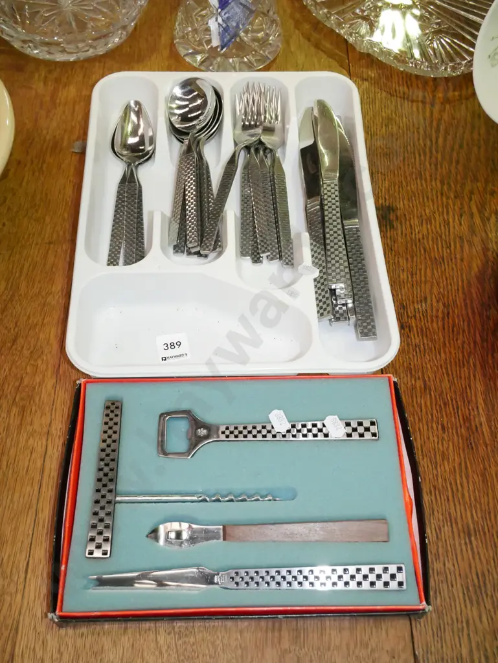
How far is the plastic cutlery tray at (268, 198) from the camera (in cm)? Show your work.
Edge pixels: (69, 303), (394, 305)
Physical size parallel to the image plane: about 28.7 cm
Size in the image = sqrt((394 - 69)^2 + (305 - 303)^2) = 325 px
Focal length: about 690 px
Depth = focal length * physical size / size in the image = 690 * 28.7 / 325 = 60.9 cm
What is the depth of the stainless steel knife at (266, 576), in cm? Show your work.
Edge pixels: (89, 578), (406, 576)
Physical size parallel to the image plane: about 20.7 cm
Size in the image = sqrt((406 - 89)^2 + (578 - 576)^2) = 317 px
Depth = focal length * physical size / size in the image = 690 * 20.7 / 317 = 45.1 cm
